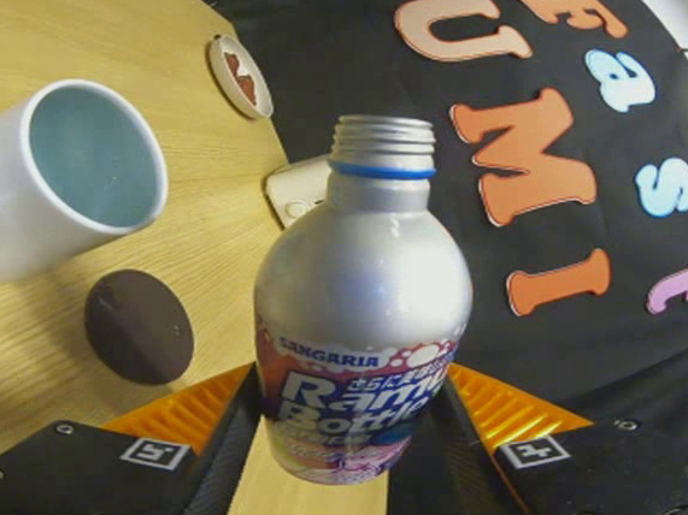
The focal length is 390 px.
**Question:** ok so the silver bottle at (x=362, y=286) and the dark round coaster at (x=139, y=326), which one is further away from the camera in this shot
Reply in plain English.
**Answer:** The dark round coaster lies farther out.

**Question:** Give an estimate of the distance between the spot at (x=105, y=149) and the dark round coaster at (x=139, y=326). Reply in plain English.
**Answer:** approx 14 cm

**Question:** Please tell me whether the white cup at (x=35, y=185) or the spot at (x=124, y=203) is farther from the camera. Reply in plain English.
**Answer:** Farther: the spot at (x=124, y=203)

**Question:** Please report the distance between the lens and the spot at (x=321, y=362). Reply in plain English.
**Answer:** Around 11 cm.

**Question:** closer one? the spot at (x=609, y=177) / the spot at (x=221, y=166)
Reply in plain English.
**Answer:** Going with the spot at (x=221, y=166).

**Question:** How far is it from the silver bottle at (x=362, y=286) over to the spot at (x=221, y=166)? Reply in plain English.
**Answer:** That's roughly 41 cm.

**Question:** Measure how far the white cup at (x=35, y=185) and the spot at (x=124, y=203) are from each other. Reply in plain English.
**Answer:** Straight line: 7 cm.

